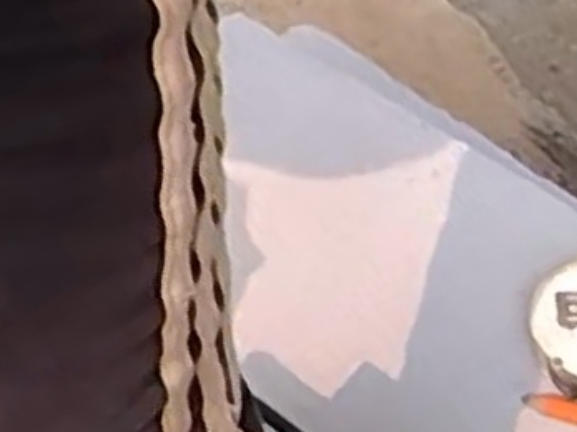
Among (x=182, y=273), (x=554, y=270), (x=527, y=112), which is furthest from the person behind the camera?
(x=527, y=112)

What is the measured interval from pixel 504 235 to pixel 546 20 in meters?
0.932

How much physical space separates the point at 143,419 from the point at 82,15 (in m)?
0.115

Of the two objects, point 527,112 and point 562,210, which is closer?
point 562,210

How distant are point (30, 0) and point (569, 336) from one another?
464mm

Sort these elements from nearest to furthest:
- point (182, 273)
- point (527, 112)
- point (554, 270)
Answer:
point (182, 273), point (554, 270), point (527, 112)

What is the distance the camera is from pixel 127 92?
0.241 metres

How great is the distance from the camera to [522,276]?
684mm

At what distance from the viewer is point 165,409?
1.001ft

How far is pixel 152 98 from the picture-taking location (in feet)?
0.796

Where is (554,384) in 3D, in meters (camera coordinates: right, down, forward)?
(0.145, 0.092, 0.649)

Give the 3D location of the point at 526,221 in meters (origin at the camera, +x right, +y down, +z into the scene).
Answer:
(0.140, 0.003, 0.706)

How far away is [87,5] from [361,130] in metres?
0.539

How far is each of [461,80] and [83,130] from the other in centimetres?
93.1

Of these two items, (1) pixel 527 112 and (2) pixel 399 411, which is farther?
(1) pixel 527 112

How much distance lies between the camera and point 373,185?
0.740 metres

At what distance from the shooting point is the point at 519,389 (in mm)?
657

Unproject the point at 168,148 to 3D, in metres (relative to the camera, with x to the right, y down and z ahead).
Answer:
(-0.024, -0.014, 0.252)

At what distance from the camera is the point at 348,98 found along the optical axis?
0.771 m

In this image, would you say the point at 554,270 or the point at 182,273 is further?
the point at 554,270

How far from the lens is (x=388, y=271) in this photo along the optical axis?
0.713 metres

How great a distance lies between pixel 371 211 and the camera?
733 mm
